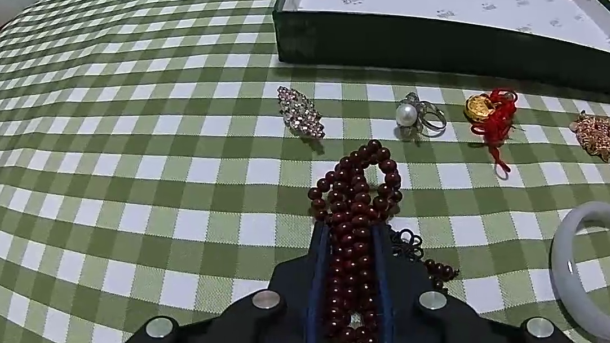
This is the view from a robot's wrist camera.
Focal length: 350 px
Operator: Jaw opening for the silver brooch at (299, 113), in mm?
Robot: 17 mm.
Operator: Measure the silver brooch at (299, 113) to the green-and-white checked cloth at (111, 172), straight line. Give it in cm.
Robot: 10.2 cm.
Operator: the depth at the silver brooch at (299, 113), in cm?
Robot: 16.6 cm.
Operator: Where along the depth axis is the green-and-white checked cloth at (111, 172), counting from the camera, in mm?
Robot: 144 mm.
